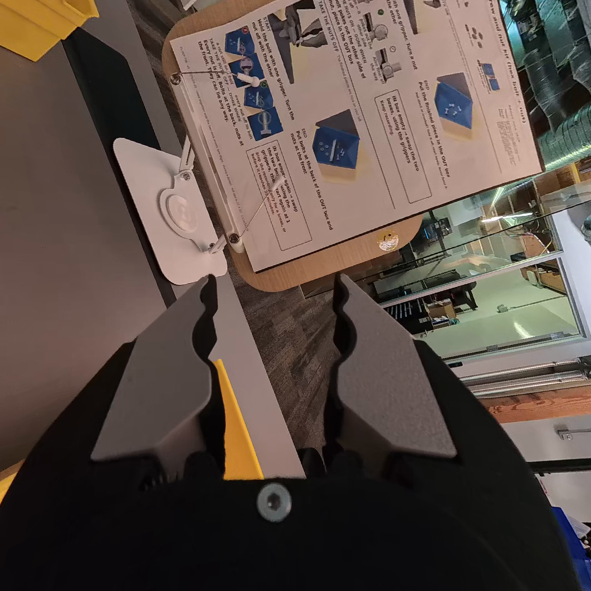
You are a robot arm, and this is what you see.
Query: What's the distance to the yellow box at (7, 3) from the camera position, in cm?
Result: Approx. 25.9 centimetres.
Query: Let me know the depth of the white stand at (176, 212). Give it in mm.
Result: Approx. 454 millimetres.
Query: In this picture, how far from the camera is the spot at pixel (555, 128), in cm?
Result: Approx. 337.0 centimetres.
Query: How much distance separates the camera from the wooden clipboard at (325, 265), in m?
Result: Approx. 0.361 metres.
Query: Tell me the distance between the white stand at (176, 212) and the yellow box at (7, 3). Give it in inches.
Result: Approx. 9.9 inches.
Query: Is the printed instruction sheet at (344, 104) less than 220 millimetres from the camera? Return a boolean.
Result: False
